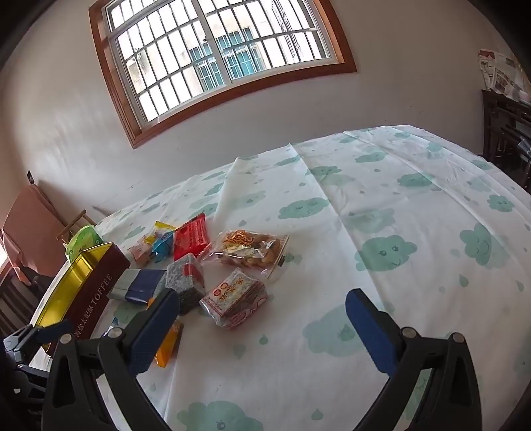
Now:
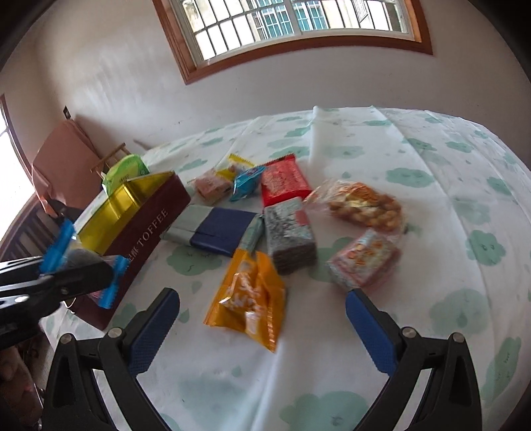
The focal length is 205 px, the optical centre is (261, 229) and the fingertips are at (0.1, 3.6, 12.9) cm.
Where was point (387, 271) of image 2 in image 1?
[253, 301]
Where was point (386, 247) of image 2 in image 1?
[246, 282]
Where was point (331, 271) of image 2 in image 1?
[204, 307]
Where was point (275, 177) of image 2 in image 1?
[184, 237]
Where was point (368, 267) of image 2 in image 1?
[228, 301]
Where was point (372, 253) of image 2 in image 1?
[233, 289]
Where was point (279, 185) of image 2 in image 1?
[187, 243]
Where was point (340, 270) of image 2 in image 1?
[208, 306]
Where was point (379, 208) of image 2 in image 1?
[253, 248]
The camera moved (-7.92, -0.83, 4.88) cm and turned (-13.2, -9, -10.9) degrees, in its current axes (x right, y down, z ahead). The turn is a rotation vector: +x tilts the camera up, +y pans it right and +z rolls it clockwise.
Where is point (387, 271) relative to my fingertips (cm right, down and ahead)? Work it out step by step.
In image 1: (253, 301)
Lens distortion: too large to triangulate
Depth by eye ≈ 12.4 cm
Right of the camera ≈ 9.0 cm
Down from the camera ≈ 3.1 cm
From the fingertips = (right, down, depth) - fingertips = (9.0, 3.1, 12.4) - (0.1, 3.6, 12.9) = (8.9, -0.5, -0.5) cm
Between the fingers? no
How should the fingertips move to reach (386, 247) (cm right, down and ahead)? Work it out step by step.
In image 1: (246, 282)
Lens distortion: too large to triangulate
Depth by eye ≈ 12.6 cm
Right of the camera ≈ 8.9 cm
Down from the camera ≈ 1.3 cm
From the fingertips = (right, down, depth) - fingertips = (8.9, 1.3, 12.6) - (0.1, 3.6, 12.9) = (8.8, -2.3, -0.3) cm
Between the fingers? no
